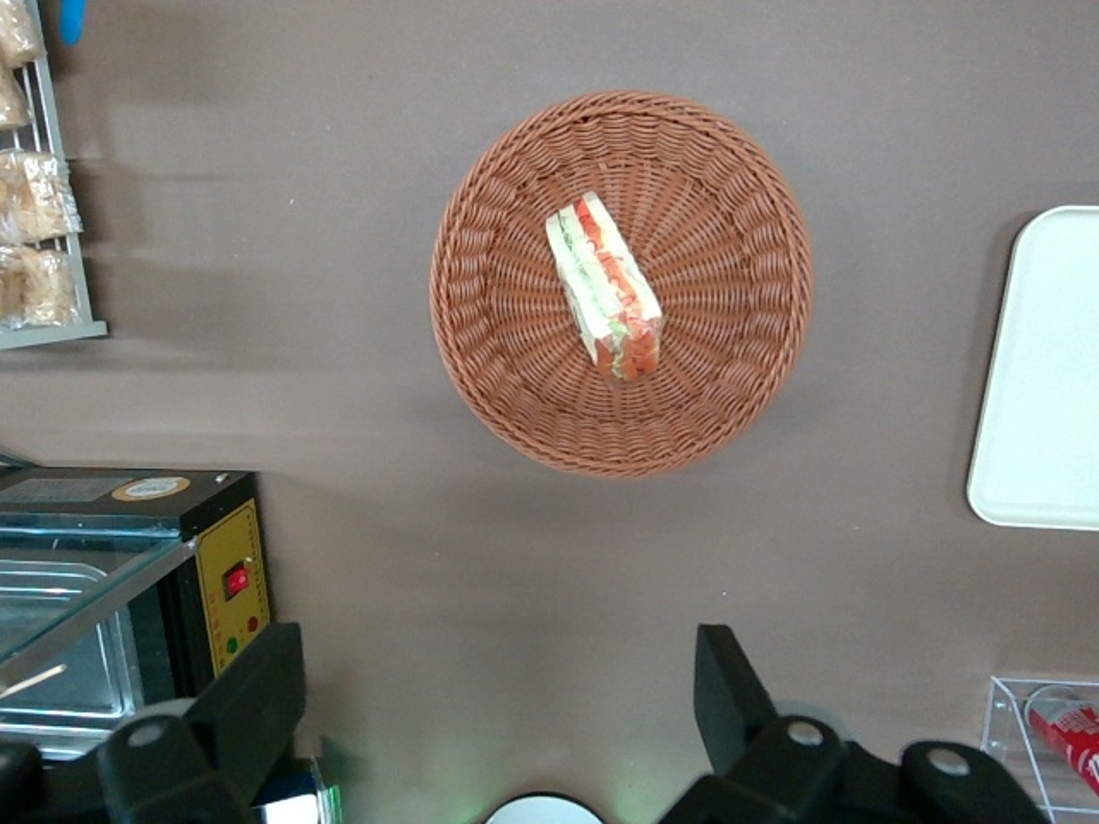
Please work out how wide the basket is. Answer in mm. Digits only.
290
